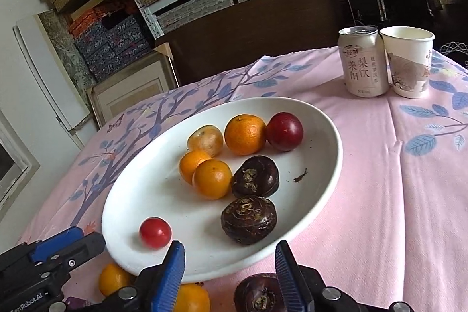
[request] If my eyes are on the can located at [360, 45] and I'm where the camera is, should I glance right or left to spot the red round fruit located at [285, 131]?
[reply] Left
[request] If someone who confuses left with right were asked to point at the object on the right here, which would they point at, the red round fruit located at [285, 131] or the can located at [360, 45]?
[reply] The red round fruit
